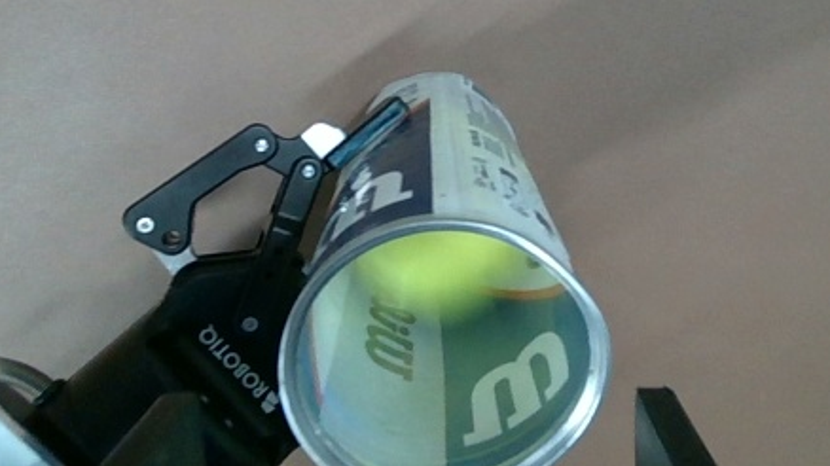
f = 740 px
To face the can located at x=493, y=180 head-on, the hand should translate 1.8cm right and 4.3cm up.
The gripper's remaining advance to be level with the can located at x=493, y=180 is 4.2cm.
